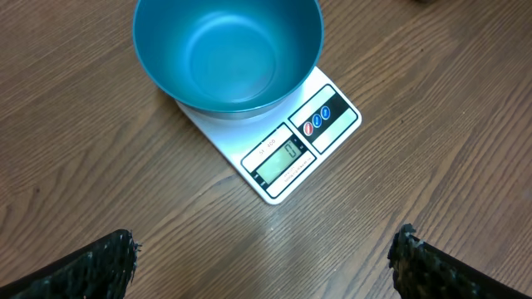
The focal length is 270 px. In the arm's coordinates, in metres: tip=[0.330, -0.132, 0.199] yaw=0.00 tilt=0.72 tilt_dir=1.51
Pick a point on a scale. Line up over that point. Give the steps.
Scale: at (276, 144)
Where the gripper would land: (255, 231)
Offset right in the image ≈ 0.021 m
Offset up in the image ≈ 0.092 m
Image right, in the arm's axes = (cos(yaw), sin(yaw)) = (cos(0.00), sin(0.00)) = (1.000, 0.000)
Image up, in the arm's axes = (-sin(yaw), cos(yaw)) = (0.000, 1.000)
Move = offset right × image right + offset up × image up = 0.021 × (1.000, 0.000) + 0.092 × (0.000, 1.000) = (0.021, 0.092) m
Target = tip + move = (0.330, -0.132) + (0.021, 0.092) = (0.351, -0.040) m
Distance to move = √(0.021² + 0.092²) = 0.094 m
Already lined up (within 0.02 m)? 0.094 ≥ 0.02, so no
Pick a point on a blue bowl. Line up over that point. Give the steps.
Blue bowl: at (228, 51)
Where the gripper would land: (255, 231)
Offset right in the image ≈ -0.034 m
Offset up in the image ≈ 0.192 m
Image right, in the arm's axes = (cos(yaw), sin(yaw)) = (cos(0.00), sin(0.00)) = (1.000, 0.000)
Image up, in the arm's axes = (-sin(yaw), cos(yaw)) = (0.000, 1.000)
Move = offset right × image right + offset up × image up = -0.034 × (1.000, 0.000) + 0.192 × (0.000, 1.000) = (-0.034, 0.192) m
Target = tip + move = (0.330, -0.132) + (-0.034, 0.192) = (0.296, 0.060) m
Distance to move = √((-0.034)² + 0.192²) = 0.195 m
Already lined up (within 0.02 m)? 0.195 ≥ 0.02, so no
